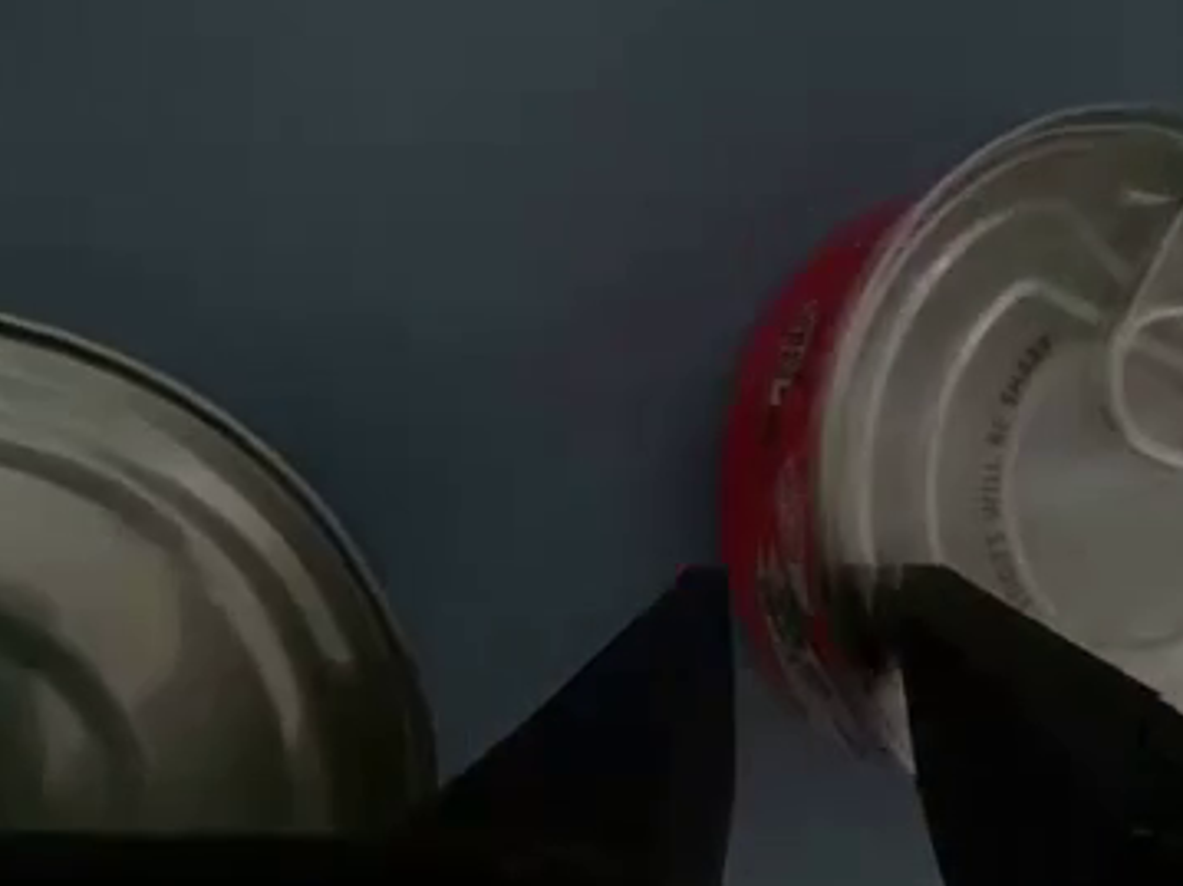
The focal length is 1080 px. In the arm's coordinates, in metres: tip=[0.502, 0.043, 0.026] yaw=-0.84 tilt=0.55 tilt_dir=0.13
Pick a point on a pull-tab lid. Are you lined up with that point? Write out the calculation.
Pull-tab lid: at (1131, 419)
Where the gripper would land: (813, 607)
Error right in the image ~ 0.033 m
Error up in the image ~ 0.019 m
Image right, in the arm's axes = (cos(yaw), sin(yaw)) = (cos(-0.84), sin(-0.84)) = (0.667, -0.745)
Image up, in the arm's axes = (-sin(yaw), cos(yaw)) = (0.745, 0.667)
Move = error right * image right + error up * image up = 0.033 * (0.667, -0.745) + 0.019 * (0.745, 0.667) = (0.036, -0.012) m
Target = tip + move = (0.502, 0.043) + (0.036, -0.012) = (0.538, 0.031) m
Distance to move = sqrt(0.036**2 + (-0.012)**2) = 0.038 m
Lined up (within 0.02 m)? 0.038 >= 0.02, so no
